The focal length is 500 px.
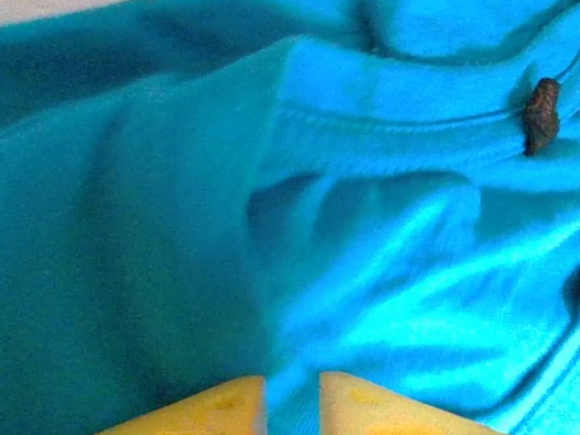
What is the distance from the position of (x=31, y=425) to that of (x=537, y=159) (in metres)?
0.140

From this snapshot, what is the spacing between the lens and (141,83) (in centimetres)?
8.5

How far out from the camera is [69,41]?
0.079m

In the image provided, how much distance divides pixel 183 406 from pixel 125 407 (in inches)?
0.69

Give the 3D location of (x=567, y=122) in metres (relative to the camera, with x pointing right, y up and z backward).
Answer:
(0.086, 0.029, -0.153)

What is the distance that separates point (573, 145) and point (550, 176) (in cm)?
1.6

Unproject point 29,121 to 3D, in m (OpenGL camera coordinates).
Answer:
(-0.041, 0.015, -0.076)

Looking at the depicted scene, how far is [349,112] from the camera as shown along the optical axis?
0.350 feet

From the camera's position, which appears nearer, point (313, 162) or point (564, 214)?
point (313, 162)

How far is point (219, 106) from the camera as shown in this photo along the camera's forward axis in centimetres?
8.7

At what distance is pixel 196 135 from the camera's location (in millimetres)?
86

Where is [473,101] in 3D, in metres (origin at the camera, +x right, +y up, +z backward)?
(0.046, 0.029, -0.126)

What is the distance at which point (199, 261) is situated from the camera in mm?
90

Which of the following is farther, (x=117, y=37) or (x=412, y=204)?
(x=412, y=204)

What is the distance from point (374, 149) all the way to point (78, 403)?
7.8cm

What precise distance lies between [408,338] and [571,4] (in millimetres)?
113

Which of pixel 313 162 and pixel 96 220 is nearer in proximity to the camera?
pixel 96 220

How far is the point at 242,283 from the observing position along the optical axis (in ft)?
0.310

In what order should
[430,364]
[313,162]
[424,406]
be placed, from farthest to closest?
[430,364], [313,162], [424,406]

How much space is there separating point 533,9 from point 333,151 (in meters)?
0.083

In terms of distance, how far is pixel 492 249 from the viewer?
134mm

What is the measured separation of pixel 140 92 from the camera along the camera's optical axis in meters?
0.083

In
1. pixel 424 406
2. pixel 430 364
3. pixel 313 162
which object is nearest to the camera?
pixel 424 406
